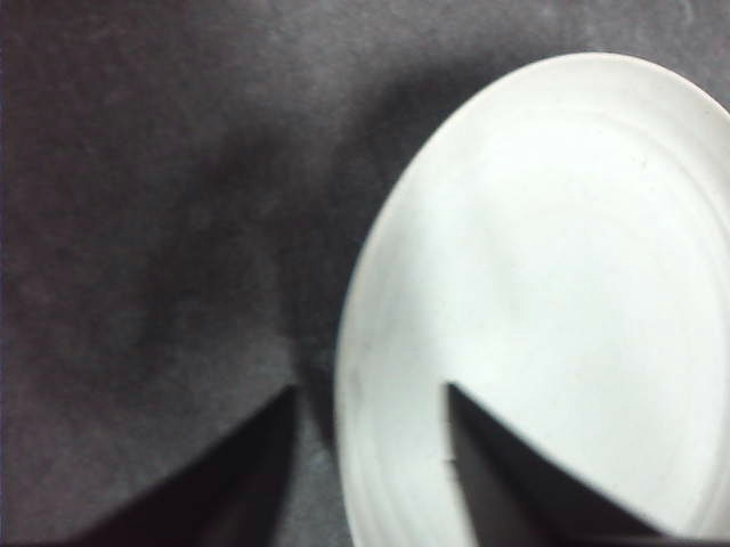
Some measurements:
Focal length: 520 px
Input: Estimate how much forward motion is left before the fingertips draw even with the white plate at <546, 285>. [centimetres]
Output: 6.8 cm.
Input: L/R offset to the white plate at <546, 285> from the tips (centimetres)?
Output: 6.1 cm to the right.
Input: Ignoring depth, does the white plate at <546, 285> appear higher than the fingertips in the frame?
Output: Yes.
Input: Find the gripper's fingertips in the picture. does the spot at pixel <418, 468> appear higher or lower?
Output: Lower.
